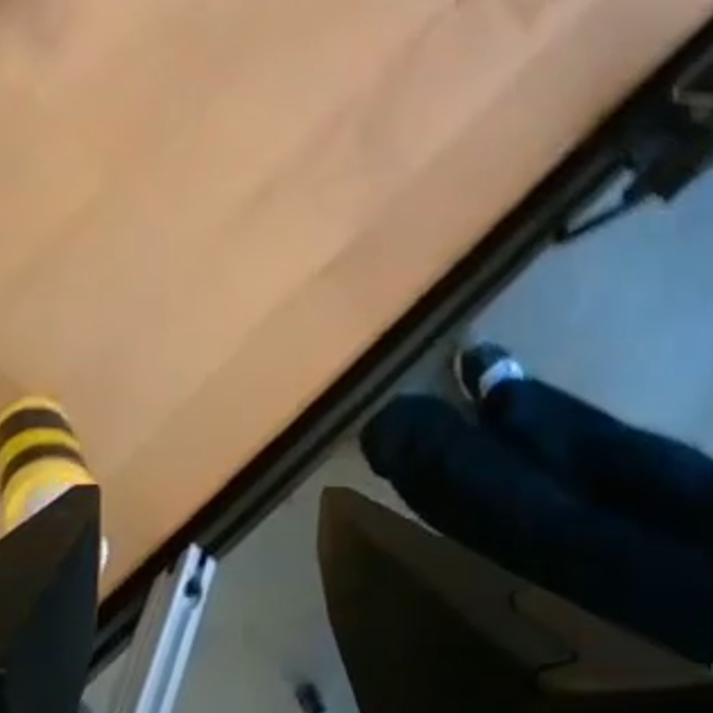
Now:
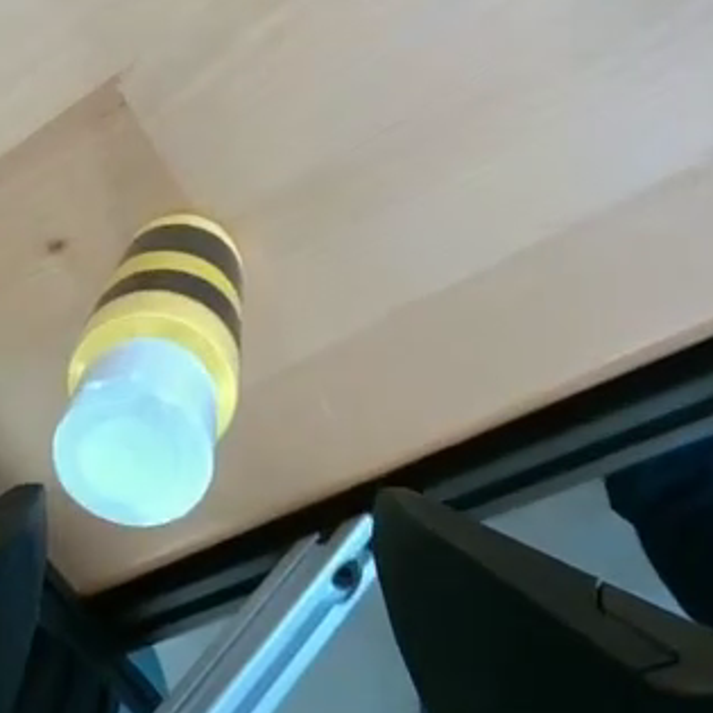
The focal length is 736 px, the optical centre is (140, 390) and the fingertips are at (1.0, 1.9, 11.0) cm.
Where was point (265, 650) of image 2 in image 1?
[156, 664]
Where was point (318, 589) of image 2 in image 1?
[177, 604]
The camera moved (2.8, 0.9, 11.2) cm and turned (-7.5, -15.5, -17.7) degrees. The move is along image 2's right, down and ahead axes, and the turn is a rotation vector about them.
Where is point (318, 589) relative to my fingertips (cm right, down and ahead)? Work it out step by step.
Match in image 1: (177, 604)
Lens distortion: small
Corrected for the turn = (177, 604) rotated by (7.5, 15.5, 17.7) degrees = (323, 542)
Disparity in y = 542 - 589 = -47 px
Pixels from centre = 542 - 390 = 152 px
Depth = (focal length · move down - pixels from centre · move ahead) / disparity = (736 · 0.9 - 152 · 11.2) / (-47) = (662.4 - 1702.4) / (-47) = -1040 / (-47) = 22.1 cm
Right of the camera = (x - centre x) · depth / focal length = (318 - 140) · 22.1 / 736 = 5.3 cm
Down from the camera = (y - centre y) · depth / focal length = (589 - 390) · 22.1 / 736 = 6.0 cm
Offset = (right, down, depth) - fingertips = (5.3, 6.0, 22.1) - (1.0, 1.9, 11.0) = (4.3, 4.1, 11.1) cm
Between the fingers? no
